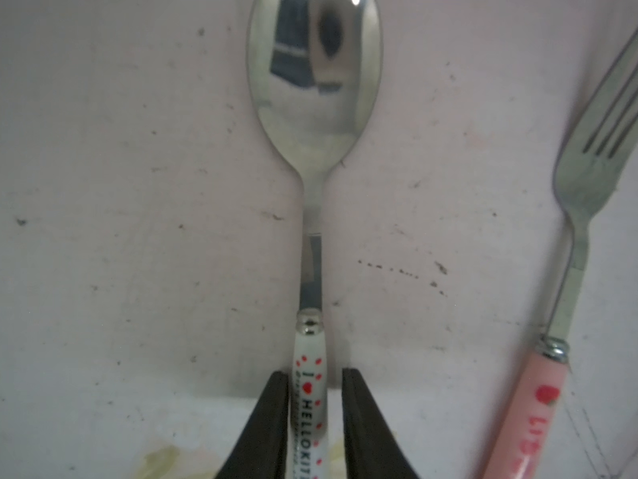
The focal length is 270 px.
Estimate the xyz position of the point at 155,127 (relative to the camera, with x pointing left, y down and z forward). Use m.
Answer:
(0.049, -0.032, 0.079)

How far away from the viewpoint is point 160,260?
87 mm

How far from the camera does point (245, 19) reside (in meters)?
0.076

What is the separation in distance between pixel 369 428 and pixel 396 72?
0.094m

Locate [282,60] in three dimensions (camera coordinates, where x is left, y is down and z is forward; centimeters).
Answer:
(1.0, -4.7, 7.5)

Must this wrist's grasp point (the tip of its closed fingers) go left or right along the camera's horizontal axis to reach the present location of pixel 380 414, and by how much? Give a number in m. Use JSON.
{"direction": "right", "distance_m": 0.017}

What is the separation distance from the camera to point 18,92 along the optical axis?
0.075 meters

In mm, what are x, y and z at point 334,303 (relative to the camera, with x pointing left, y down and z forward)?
(-5, 21, 94)

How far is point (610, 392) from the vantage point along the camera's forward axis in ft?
0.359

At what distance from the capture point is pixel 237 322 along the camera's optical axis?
0.093 meters

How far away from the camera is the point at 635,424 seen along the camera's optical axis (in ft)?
0.370

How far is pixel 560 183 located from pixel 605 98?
0.027 meters

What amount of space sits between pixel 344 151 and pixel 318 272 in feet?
0.121

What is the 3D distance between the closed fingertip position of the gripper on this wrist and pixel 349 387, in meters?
0.016

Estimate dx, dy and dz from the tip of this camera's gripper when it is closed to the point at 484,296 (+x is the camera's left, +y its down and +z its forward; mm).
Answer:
(-60, -30, 1)

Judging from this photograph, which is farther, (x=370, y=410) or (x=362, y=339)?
(x=362, y=339)

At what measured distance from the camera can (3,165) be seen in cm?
7.8

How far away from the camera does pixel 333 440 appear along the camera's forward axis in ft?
0.341

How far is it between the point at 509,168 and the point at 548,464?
0.117m

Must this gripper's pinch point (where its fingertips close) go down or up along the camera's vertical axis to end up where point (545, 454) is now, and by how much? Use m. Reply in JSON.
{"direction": "down", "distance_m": 0.035}

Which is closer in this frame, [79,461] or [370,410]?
[370,410]

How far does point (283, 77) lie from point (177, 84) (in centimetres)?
3.2

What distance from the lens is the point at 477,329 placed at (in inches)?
3.92

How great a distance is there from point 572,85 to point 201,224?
0.126m
